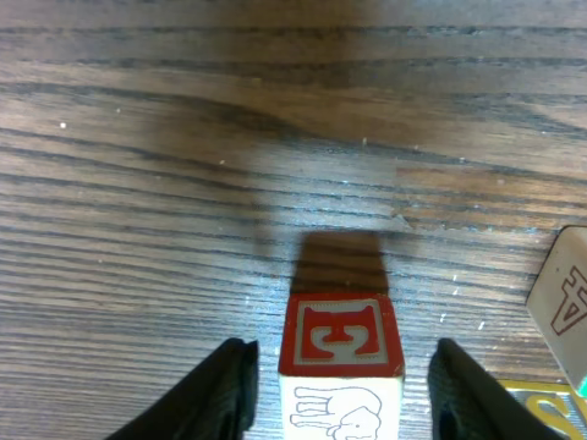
Prompt: Find the gripper-frame vertical offset from the pointing axis to the elephant drawing at pixel x=341, y=410. Reply in plain English.
Response: Roughly 8 mm down.

Prompt: Estimate the camera's range to the elephant cube at pixel x=341, y=353. Reply in plain English.
Response: Roughly 95 mm.

Prompt: Work out how much the end effector should move sideways and vertically to point at the elephant cube at pixel x=341, y=353. Reply in plain English.
Response: Jog 4 mm right and 2 mm up.

